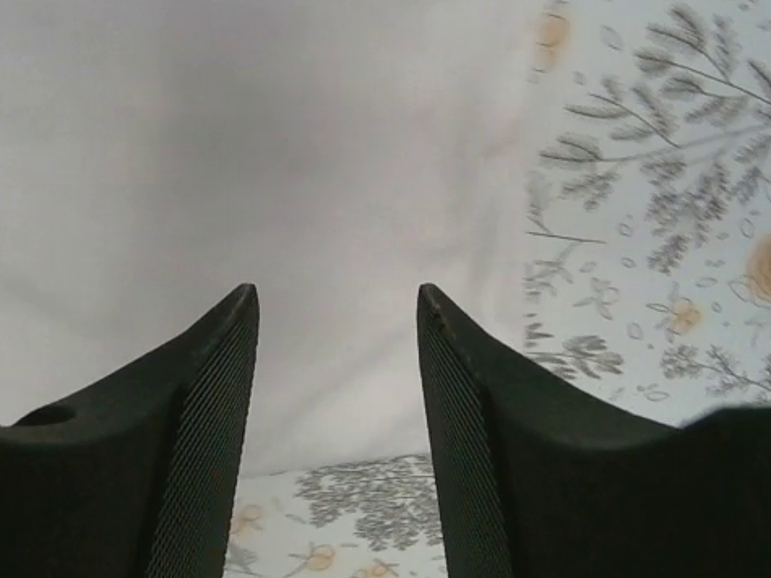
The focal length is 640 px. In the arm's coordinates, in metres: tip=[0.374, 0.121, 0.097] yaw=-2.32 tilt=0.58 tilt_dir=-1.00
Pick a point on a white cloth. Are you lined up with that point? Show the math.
White cloth: at (90, 129)
Where the gripper would land: (301, 198)
Gap right in the picture ≈ -0.070 m
Gap up in the picture ≈ 0.028 m
Picture right, in the arm's axes = (cos(yaw), sin(yaw)) = (cos(-2.32), sin(-2.32)) = (-0.681, -0.732)
Picture up, in the arm's axes = (-sin(yaw), cos(yaw)) = (0.732, -0.681)
Move = gap right × picture right + gap up × picture up = -0.070 × (-0.681, -0.732) + 0.028 × (0.732, -0.681) = (0.068, 0.032) m
New position = tip + move = (0.374, 0.121) + (0.068, 0.032) = (0.442, 0.153) m
Distance to move = √(0.068² + 0.032²) = 0.075 m
Lined up (within 0.02 m)? 0.075 ≥ 0.02, so no
